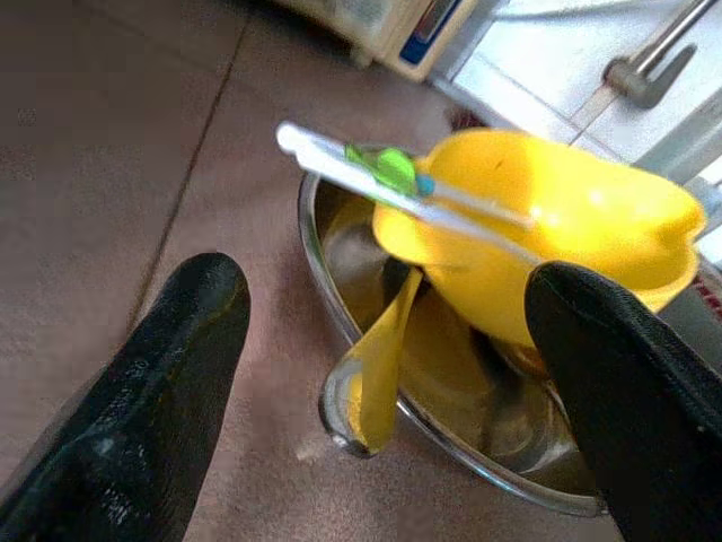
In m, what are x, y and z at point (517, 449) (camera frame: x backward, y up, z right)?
(-0.163, -0.064, 0.055)

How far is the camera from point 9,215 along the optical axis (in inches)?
4.86

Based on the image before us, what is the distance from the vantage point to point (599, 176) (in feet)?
0.75

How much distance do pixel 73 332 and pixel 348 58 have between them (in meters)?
0.32

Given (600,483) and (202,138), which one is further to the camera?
(202,138)

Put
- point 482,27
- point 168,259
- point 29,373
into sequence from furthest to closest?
point 482,27, point 168,259, point 29,373

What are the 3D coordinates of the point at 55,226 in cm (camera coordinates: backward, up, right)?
(-12.9, 1.3, -8.7)

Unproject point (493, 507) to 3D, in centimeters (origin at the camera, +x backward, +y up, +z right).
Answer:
(-14.8, -7.7, 4.2)

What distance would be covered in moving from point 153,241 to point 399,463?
0.10 m

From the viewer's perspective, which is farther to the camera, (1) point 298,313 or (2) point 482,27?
(2) point 482,27

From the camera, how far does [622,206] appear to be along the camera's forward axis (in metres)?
0.22

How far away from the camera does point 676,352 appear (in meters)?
0.07

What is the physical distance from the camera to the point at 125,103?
0.594 feet

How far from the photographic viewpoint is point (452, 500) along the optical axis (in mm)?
141

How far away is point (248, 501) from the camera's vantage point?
0.11 m

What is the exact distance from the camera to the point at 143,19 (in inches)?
9.03

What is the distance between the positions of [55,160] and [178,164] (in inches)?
1.63

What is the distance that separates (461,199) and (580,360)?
12.4 centimetres

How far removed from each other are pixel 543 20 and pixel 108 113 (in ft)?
1.54

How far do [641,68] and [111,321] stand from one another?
1.867ft

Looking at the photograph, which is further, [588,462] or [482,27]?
[482,27]

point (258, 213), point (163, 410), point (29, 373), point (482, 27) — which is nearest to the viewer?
point (163, 410)

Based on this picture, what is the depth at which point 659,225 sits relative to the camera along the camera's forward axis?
21.3cm
